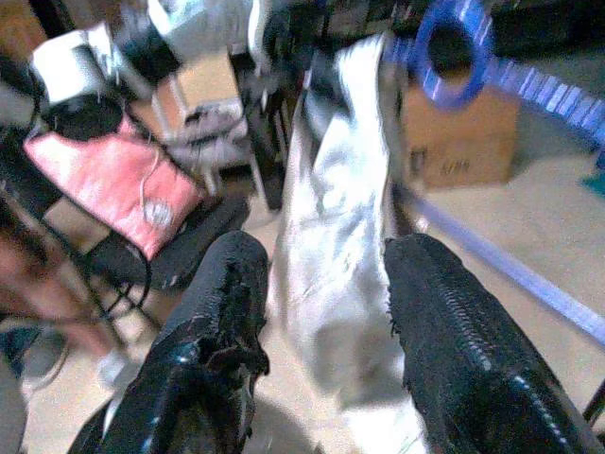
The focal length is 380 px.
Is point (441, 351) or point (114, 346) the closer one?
point (441, 351)

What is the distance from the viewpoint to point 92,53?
12.72 inches

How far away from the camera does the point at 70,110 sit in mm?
316

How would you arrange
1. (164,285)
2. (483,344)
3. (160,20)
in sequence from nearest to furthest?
(483,344) < (160,20) < (164,285)

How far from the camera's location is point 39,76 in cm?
31.4

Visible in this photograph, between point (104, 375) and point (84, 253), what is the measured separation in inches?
13.05

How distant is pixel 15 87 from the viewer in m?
0.316

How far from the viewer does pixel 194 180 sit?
1030 millimetres

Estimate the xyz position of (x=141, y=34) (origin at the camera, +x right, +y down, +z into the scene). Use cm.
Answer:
(-13.6, -15.8, 32.0)

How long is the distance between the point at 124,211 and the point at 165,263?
167mm

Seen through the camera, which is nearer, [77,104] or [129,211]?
[77,104]

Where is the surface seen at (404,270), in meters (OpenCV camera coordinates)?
(0.023, 0.011, 0.086)

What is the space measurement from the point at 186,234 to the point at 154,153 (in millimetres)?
224

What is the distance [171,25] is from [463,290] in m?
0.336

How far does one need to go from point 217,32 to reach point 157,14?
50 millimetres

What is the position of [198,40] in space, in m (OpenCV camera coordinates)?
(-0.091, -0.157, 0.330)

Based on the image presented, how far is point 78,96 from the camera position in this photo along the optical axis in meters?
0.315

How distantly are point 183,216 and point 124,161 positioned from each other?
0.199 meters

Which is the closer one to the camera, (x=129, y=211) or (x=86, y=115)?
(x=86, y=115)

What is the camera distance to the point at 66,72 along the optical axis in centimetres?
31.3

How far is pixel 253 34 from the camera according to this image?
25.9 cm

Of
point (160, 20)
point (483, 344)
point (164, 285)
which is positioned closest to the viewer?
point (483, 344)

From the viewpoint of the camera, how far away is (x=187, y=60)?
342 millimetres
